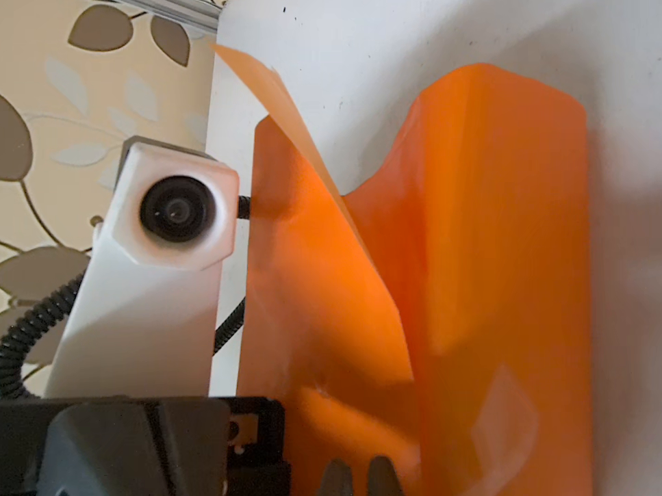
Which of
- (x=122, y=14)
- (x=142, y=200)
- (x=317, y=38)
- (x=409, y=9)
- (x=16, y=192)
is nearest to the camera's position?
(x=142, y=200)

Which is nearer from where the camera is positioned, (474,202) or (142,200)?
(474,202)

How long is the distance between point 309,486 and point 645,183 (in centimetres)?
13.7

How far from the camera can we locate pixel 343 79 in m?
0.32

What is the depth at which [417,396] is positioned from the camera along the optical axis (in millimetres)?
115

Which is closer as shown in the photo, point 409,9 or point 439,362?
point 439,362

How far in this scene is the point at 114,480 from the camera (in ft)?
0.36

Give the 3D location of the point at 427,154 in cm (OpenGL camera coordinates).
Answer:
(2.7, 2.5, -12.5)

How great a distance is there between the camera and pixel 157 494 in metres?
0.11

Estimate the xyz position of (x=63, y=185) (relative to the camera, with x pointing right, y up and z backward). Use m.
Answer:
(-0.391, 0.089, -0.697)

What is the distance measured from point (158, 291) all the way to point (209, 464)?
5.4cm

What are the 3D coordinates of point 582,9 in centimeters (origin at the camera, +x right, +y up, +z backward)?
(9.1, 8.0, -15.6)

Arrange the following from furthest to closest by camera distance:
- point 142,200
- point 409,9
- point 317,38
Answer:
point 317,38, point 409,9, point 142,200

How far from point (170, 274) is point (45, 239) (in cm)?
63.9

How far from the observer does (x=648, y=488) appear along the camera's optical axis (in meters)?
0.13

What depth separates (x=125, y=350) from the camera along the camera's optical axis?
0.507 ft

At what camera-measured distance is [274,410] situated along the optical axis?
17.3 cm

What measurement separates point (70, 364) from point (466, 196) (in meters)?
0.13

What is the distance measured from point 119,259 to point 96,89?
695 millimetres

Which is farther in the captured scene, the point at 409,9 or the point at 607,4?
the point at 409,9

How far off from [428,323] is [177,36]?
2.692 feet

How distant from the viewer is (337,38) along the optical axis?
1.114ft

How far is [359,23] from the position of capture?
1.020ft
